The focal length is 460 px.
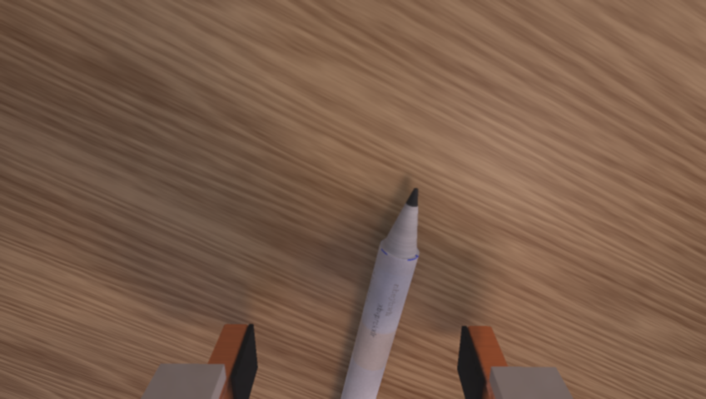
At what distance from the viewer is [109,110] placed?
0.486ft

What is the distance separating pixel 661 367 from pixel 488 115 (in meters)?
0.131

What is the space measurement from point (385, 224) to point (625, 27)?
0.310ft

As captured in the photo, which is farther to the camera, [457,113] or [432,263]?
[432,263]

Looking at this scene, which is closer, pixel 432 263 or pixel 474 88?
pixel 474 88

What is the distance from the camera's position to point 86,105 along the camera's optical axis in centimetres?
14.8

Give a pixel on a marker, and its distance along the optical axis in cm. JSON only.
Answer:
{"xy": [384, 304], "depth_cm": 15.9}

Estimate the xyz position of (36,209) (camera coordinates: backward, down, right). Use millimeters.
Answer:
(-165, 4, -114)

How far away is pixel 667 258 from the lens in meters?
0.163

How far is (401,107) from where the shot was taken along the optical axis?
14.4cm

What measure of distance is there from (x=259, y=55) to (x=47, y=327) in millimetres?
145

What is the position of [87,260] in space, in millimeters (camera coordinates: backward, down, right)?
(-173, 23, -101)

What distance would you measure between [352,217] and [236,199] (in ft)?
0.136

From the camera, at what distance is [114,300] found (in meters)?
0.180

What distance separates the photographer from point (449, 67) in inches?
5.46

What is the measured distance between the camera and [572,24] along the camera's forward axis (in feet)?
0.434

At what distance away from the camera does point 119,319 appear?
0.184 meters
